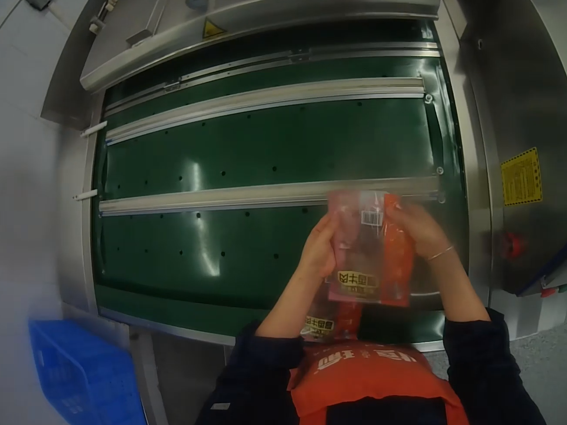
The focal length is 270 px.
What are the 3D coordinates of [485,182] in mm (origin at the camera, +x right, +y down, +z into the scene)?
(486, -75, 514)

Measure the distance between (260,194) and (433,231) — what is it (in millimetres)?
412

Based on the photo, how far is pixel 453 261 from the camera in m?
0.355

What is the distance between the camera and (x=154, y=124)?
2.613ft

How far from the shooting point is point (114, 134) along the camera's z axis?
845 millimetres

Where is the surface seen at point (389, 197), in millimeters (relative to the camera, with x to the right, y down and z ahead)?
(178, -25, 430)

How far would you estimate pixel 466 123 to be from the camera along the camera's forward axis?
519mm

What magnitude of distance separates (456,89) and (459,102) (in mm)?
38

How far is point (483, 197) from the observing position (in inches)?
20.31

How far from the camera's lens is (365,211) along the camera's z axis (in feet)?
1.392

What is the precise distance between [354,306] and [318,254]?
22.3 cm

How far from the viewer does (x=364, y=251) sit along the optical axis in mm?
439

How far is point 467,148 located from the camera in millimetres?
521

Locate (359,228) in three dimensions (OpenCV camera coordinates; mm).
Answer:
(126, 26, 436)

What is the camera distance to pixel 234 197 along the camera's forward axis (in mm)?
676
